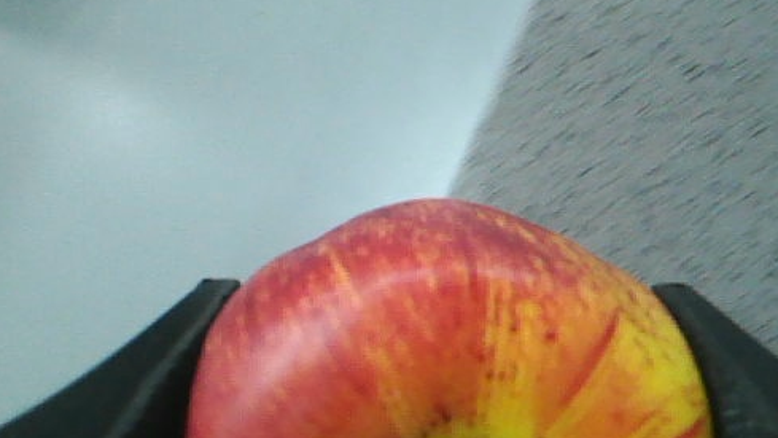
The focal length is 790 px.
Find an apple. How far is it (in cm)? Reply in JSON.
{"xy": [436, 378], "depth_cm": 8.3}
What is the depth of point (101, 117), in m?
1.318
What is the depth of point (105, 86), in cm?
132.9
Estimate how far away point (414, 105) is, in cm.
121.3
